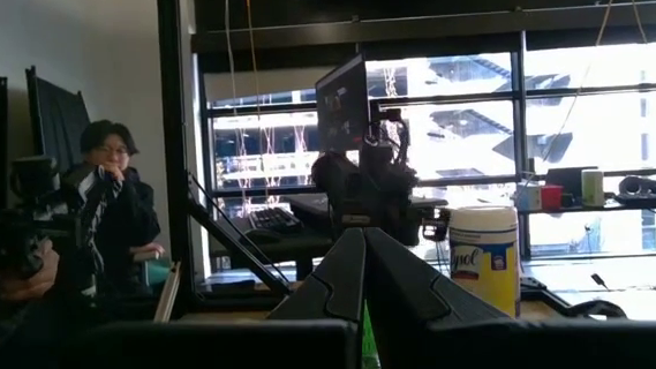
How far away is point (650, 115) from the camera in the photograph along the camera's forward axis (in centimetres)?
345.6

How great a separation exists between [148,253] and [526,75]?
356.1cm

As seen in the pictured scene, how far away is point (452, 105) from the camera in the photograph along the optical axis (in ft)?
11.771

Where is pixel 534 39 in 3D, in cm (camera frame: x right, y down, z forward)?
(197.6, -138.5, 349.3)

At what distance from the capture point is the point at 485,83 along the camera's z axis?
140.28 inches

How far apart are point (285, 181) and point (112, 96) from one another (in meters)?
1.703

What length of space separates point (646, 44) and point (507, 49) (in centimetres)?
128.2

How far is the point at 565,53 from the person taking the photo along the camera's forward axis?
3.495m

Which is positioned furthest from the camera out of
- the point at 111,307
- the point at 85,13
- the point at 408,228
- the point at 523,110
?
the point at 523,110

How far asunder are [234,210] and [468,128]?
2.417m

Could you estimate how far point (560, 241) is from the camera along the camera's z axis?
132.41 inches

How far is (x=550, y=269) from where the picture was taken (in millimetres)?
3262

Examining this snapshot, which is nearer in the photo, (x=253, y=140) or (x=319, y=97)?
(x=319, y=97)

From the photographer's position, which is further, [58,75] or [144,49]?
[144,49]

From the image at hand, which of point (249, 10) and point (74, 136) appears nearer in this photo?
point (74, 136)

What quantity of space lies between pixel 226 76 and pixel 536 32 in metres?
3.018

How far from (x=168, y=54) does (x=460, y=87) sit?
10.920 feet

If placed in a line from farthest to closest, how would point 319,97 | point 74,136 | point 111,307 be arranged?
point 74,136, point 319,97, point 111,307

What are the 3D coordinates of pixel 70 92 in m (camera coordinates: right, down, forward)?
(-1.986, -0.708, 2.860)

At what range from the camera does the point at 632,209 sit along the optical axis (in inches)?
85.49

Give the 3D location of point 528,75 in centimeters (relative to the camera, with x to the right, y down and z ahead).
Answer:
(193.4, -105.0, 353.0)

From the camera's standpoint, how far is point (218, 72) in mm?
3638

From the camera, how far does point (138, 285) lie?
1.654 m
